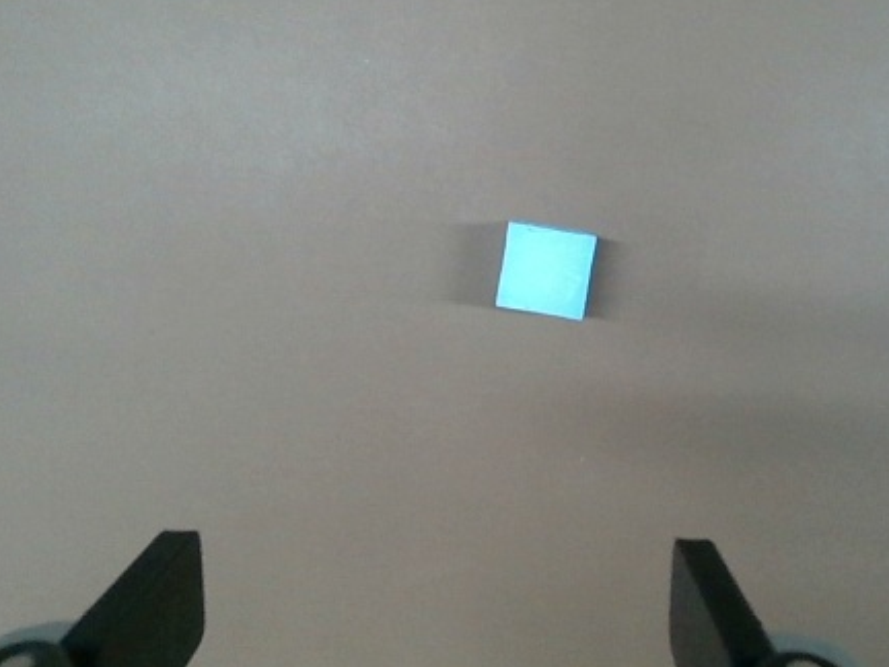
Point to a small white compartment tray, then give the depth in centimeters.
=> I can't spot any small white compartment tray.
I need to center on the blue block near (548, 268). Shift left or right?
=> I'd say right.
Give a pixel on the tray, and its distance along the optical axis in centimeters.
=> I'd need a view that shows the tray, and this one doesn't.
